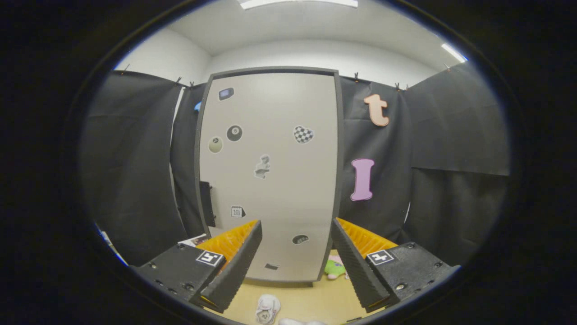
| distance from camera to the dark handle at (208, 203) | 0.35 metres |
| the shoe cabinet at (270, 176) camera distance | 0.35 metres |
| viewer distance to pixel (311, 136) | 0.34 metres |
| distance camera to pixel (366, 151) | 0.92 metres |
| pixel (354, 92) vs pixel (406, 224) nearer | pixel (406, 224) |
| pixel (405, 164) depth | 0.80 metres |
